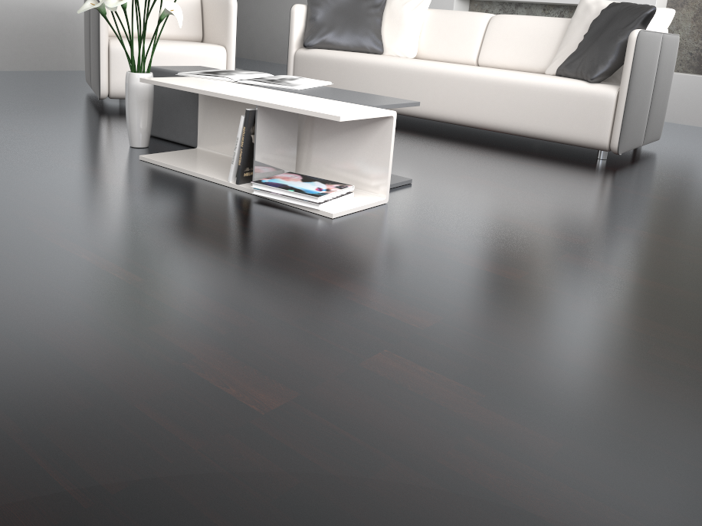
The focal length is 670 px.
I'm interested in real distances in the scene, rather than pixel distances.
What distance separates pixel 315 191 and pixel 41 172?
37.7 inches

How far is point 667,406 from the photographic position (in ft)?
3.87

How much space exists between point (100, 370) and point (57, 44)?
4.84 metres

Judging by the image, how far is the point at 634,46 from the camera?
307cm

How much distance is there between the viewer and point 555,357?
1.32 meters

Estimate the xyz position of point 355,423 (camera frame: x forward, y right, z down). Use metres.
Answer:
(1.07, 0.01, 0.24)

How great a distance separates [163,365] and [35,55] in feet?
15.7

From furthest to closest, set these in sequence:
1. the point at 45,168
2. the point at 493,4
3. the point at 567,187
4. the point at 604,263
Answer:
the point at 493,4 > the point at 567,187 > the point at 45,168 > the point at 604,263

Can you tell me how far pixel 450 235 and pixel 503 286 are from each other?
0.38m

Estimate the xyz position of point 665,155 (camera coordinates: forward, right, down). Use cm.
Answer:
(370, 176, -60)

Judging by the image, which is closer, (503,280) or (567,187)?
(503,280)

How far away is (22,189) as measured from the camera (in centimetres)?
209

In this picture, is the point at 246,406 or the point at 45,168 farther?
the point at 45,168

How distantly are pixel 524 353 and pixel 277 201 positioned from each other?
3.59 feet

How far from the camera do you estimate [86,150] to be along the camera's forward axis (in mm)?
2667

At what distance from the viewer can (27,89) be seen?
412 centimetres

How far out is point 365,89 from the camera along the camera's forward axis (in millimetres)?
4064

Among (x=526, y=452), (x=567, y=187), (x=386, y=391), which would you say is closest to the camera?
(x=526, y=452)

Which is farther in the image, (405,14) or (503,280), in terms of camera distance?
(405,14)

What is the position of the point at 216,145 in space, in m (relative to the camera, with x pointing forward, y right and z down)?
(2.72, -0.55, -0.48)

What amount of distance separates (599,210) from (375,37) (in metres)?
2.45

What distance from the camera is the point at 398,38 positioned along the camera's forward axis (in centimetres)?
437

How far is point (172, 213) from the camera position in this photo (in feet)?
6.48
